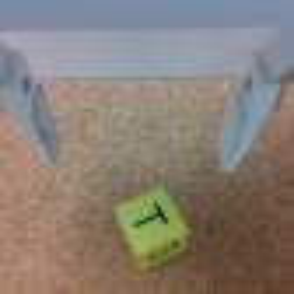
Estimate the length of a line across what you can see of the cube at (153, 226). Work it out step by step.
Actual size: about 3.5 cm
Endpoints: (126, 240), (179, 213)
Apparent size = sqrt((179 - 126)^2 + (240 - 213)^2) = 59 px
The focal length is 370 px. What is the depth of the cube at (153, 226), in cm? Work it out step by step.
Distance from the camera = focal length * actual size / apparent size = 370 * 3.5 / 59 = 21.9 cm
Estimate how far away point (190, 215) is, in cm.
25.6
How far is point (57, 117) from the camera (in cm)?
30.2
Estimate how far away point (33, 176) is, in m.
0.27
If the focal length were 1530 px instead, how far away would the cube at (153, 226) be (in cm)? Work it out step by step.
Distance from the camera = focal length * actual size / apparent size = 1530 * 3.5 / 59 = 90.8 cm
